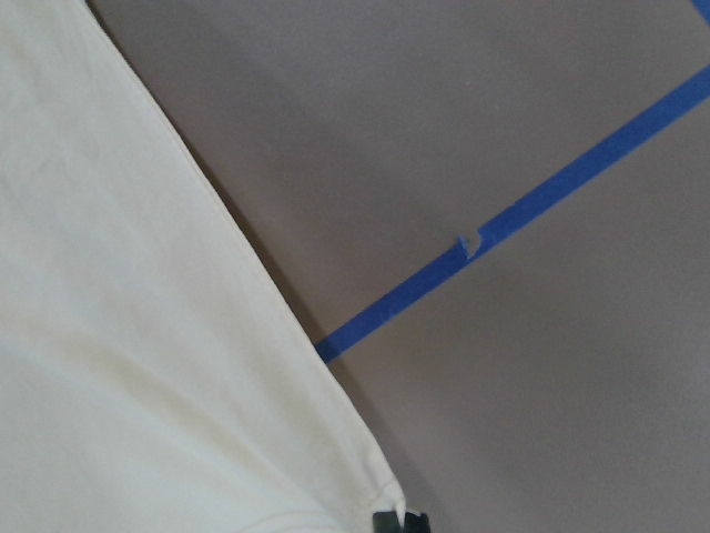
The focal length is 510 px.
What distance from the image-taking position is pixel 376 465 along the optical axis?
0.174 m

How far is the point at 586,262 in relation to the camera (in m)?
0.210

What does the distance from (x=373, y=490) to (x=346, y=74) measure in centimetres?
16.5

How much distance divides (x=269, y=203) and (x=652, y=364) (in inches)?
6.92

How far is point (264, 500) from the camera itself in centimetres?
20.5

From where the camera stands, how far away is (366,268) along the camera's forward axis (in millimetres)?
227

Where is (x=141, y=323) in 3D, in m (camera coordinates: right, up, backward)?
(-0.100, -0.027, -0.240)

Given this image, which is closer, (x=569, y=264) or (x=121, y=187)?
(x=569, y=264)

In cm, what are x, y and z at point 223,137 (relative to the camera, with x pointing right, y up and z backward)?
(-6.0, 5.8, -23.3)

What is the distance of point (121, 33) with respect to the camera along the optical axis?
0.781 ft

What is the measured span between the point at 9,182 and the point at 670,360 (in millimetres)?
314

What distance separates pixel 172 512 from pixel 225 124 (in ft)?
0.592

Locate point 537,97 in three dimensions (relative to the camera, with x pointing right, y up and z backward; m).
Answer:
(0.073, 0.068, -0.207)

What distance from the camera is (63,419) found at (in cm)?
25.9

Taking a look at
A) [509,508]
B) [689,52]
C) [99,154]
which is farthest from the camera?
[99,154]

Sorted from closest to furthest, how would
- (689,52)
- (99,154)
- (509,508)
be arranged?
(689,52) → (509,508) → (99,154)

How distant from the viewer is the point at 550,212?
8.28 inches

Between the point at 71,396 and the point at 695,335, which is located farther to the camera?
the point at 71,396

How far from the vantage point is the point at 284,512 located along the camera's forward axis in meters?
0.199

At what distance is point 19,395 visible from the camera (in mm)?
264

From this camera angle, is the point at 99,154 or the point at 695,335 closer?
the point at 695,335

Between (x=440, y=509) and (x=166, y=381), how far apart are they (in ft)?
0.447

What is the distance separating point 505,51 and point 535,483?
18.2 cm
